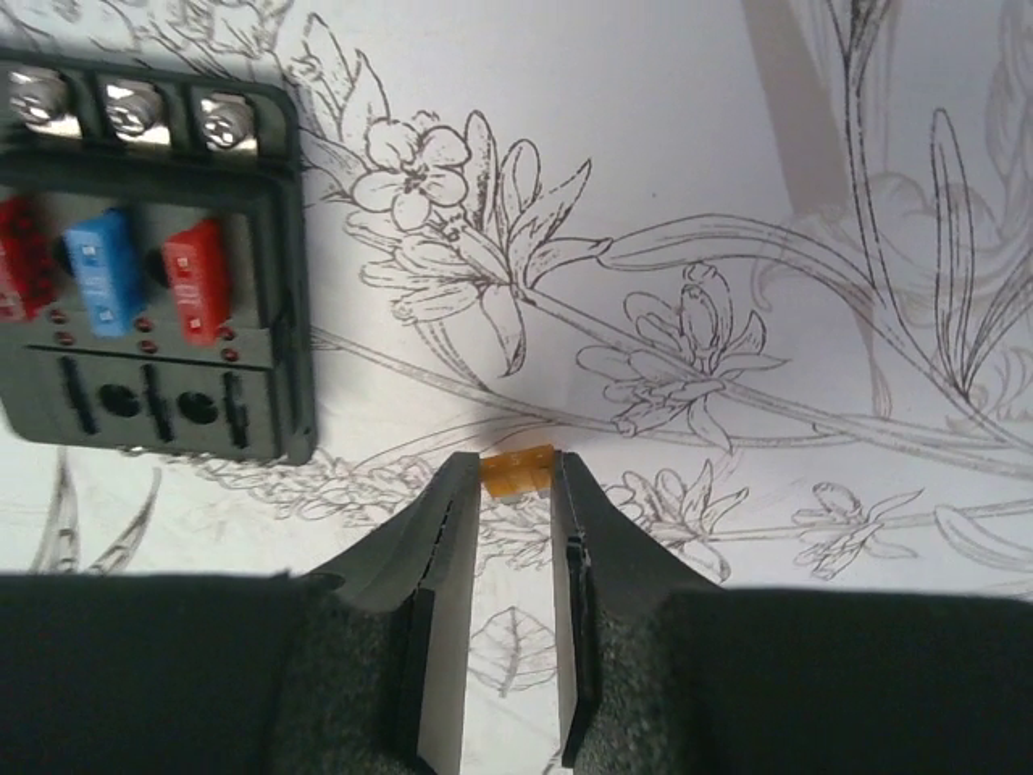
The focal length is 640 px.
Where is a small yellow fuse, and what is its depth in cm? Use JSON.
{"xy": [510, 475], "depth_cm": 15.4}
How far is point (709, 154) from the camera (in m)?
0.118
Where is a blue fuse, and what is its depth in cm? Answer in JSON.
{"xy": [99, 242], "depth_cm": 9.6}
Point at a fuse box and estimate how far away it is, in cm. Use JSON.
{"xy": [155, 278], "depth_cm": 10.9}
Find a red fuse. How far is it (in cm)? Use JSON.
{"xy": [196, 262], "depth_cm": 9.8}
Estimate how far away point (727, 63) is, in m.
0.110
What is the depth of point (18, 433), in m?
0.147
